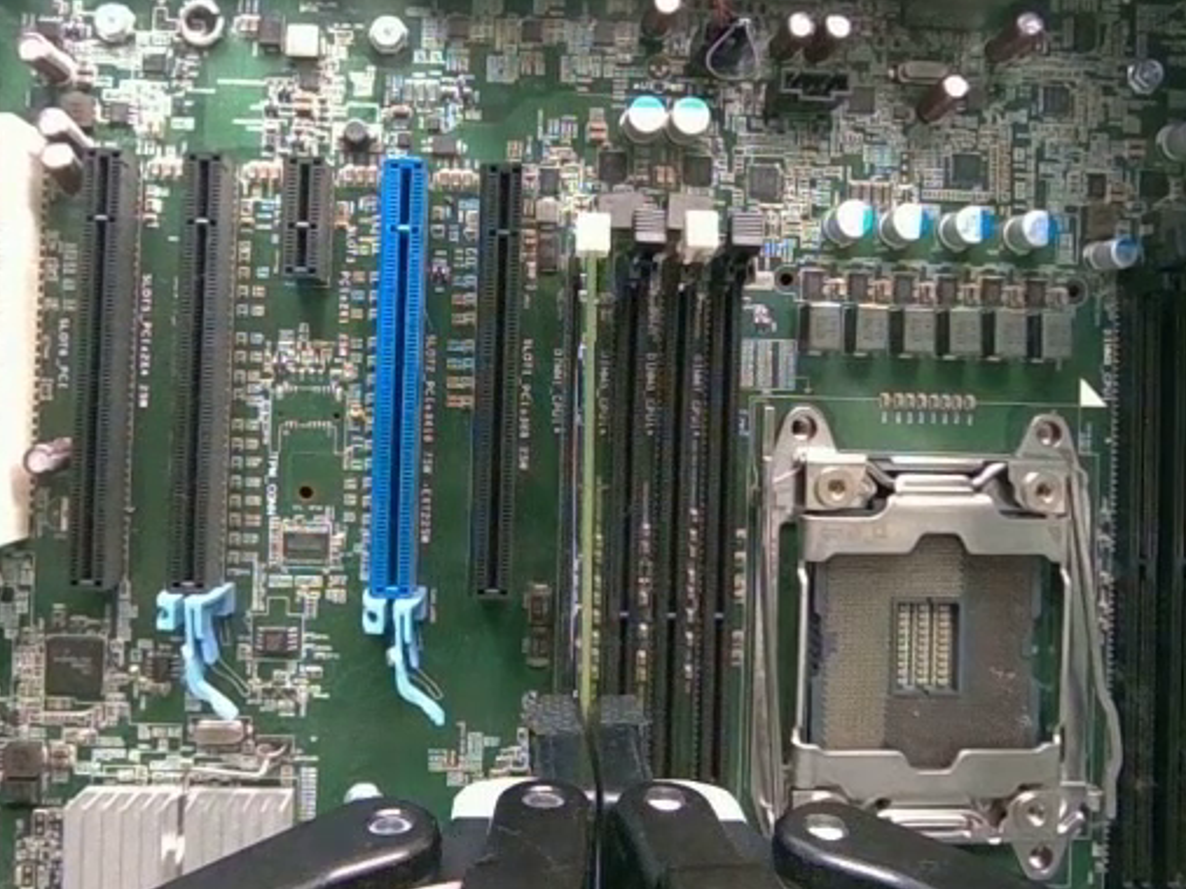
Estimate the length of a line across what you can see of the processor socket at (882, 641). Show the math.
Real span ≈ 7.8 cm
Edges: (756, 638), (1102, 648)
Span in the image = √((1102 − 756)² + (648 − 638)²) = 346 px
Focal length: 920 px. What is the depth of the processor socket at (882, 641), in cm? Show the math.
Depth = focal length × real span ÷ span in the image = 920 × 7.8 ÷ 346 = 20.7 cm
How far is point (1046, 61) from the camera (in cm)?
20.9
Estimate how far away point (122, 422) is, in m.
0.191
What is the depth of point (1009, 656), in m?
0.203
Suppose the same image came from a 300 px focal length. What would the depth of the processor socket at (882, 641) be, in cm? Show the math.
Depth = focal length × real span ÷ span in the image = 300 × 7.8 ÷ 346 = 6.8 cm
